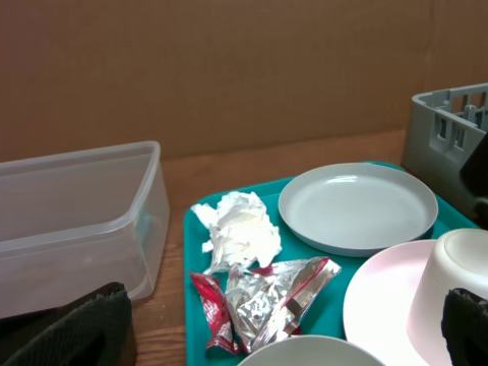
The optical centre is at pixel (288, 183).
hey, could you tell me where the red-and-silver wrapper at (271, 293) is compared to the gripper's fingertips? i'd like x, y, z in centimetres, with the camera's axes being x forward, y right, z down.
(18.0, -1.3, 5.7)
